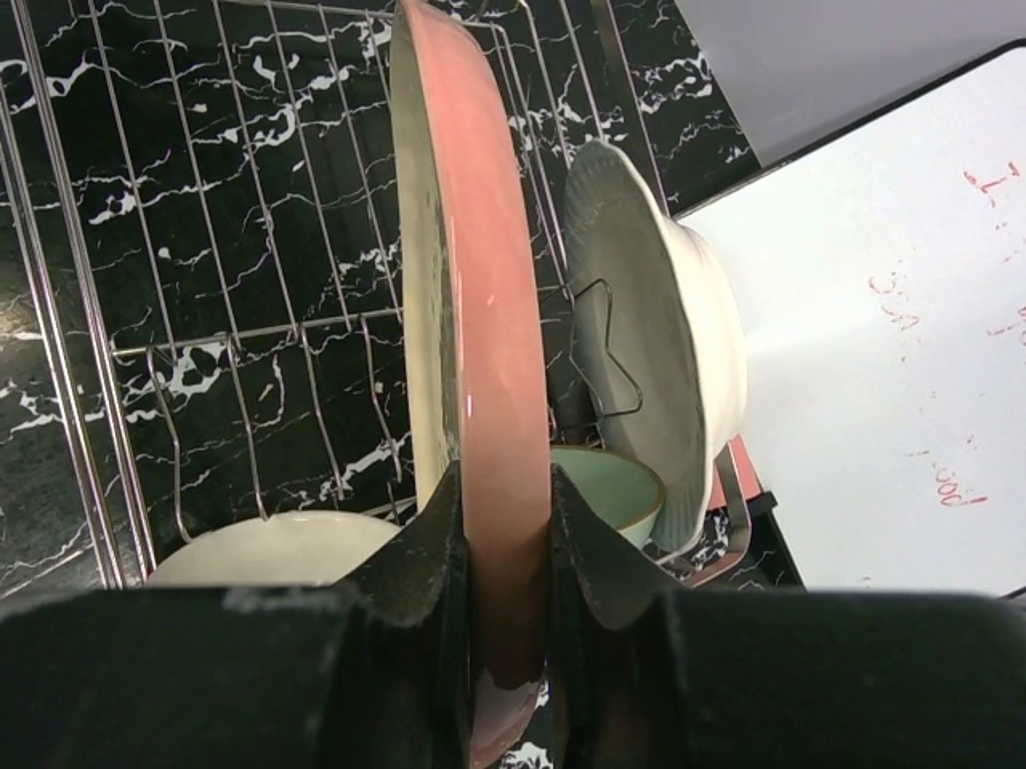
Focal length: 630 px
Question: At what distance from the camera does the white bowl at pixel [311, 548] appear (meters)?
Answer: 0.295

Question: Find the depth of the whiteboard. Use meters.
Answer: 0.456

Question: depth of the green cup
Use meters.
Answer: 0.327

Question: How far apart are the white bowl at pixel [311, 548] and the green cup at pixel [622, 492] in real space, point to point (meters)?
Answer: 0.156

